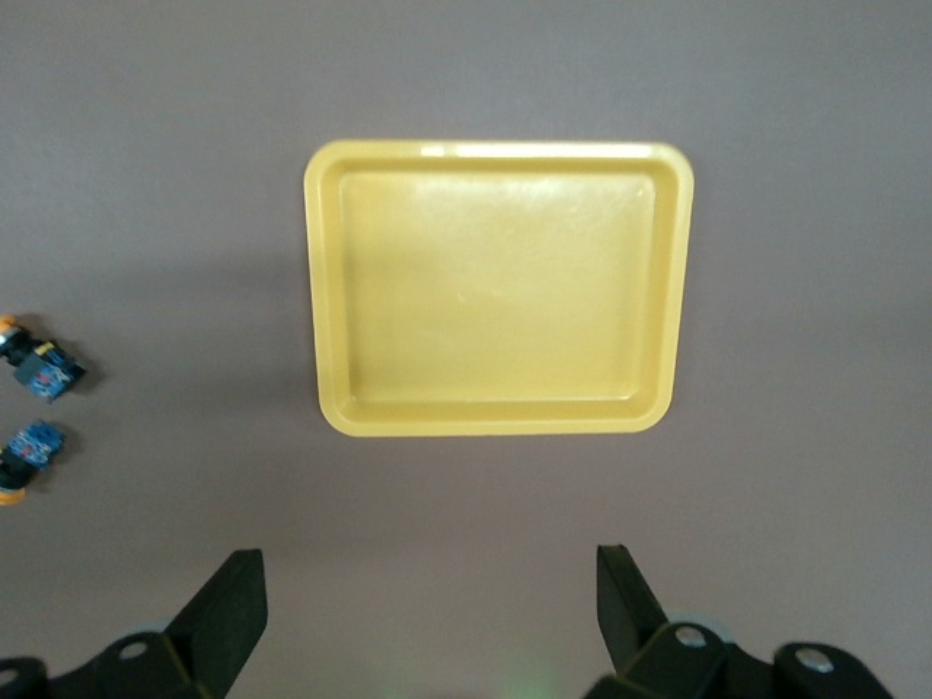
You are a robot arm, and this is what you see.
how far do I still have to push forward to be even with the yellow tray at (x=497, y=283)
[A] 3.8 in
[B] 14.6 in
[C] 28.9 in
[D] 7.4 in
B
Need to align with the yellow tray: what's my horizontal and vertical correction?
[A] left: 1.6 in, down: 3.2 in
[B] left: 1.6 in, up: 3.2 in
[C] right: 1.6 in, down: 3.2 in
[D] right: 1.6 in, up: 3.2 in
D
